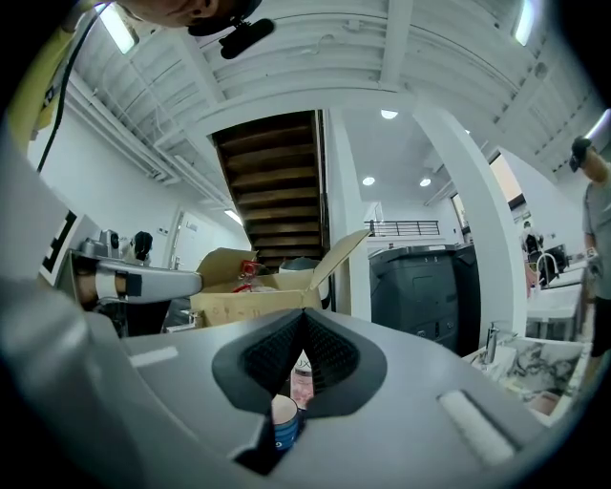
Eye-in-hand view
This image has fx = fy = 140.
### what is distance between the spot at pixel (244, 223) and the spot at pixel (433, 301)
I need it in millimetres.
Somewhere around 2374 millimetres.

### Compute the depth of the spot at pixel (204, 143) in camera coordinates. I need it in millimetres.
Its depth is about 1319 millimetres.

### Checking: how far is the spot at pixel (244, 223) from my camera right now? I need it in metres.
I'd say 2.178 metres.

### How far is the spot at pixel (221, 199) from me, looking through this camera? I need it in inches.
It's 98.2 inches away.

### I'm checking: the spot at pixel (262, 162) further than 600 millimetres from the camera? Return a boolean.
true

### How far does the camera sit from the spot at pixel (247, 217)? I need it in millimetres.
I'd estimate 2090 millimetres.

